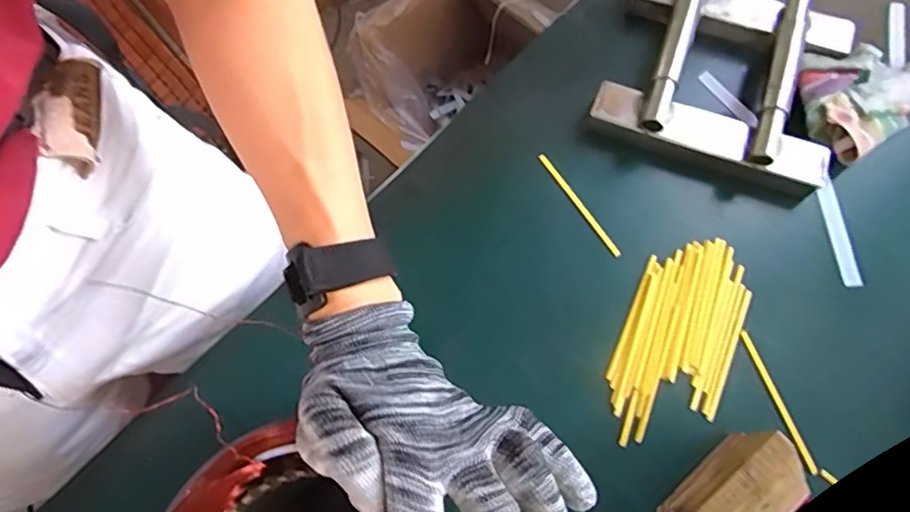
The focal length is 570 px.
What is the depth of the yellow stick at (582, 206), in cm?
48.7
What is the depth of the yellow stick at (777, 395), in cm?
43.3
